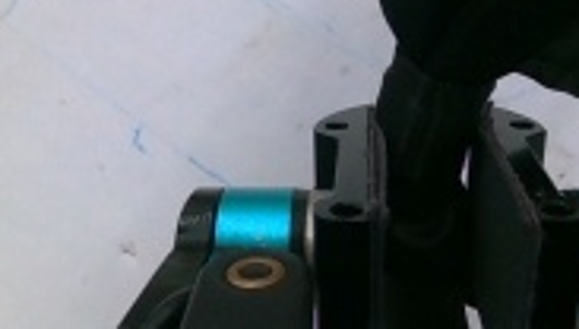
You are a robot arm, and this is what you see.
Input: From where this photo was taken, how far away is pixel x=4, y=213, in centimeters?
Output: Roughly 22.0 cm.
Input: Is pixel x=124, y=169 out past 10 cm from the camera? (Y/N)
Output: Y
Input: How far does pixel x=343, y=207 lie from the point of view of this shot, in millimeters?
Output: Pixel x=343, y=207 sits about 82 mm away.
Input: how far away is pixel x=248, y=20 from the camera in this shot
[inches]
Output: Estimated at 8.4 in.
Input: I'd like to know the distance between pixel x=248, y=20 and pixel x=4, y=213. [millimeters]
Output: Roughly 95 mm.
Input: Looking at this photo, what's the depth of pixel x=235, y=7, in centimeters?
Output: Around 21.5 cm.
